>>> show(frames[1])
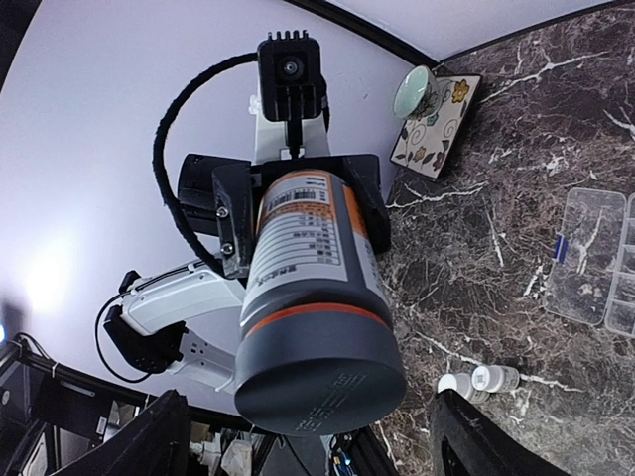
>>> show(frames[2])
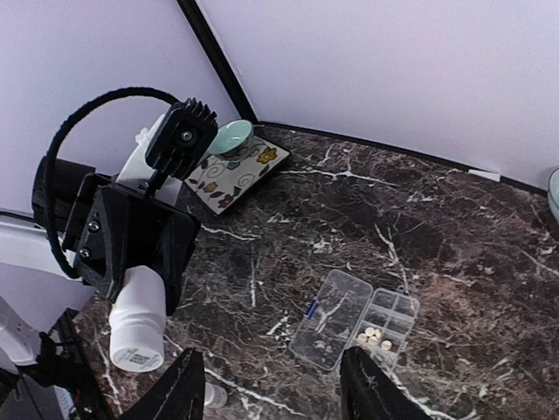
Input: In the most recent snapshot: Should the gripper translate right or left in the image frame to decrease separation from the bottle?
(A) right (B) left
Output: B
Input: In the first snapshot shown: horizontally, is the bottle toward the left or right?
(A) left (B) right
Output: B
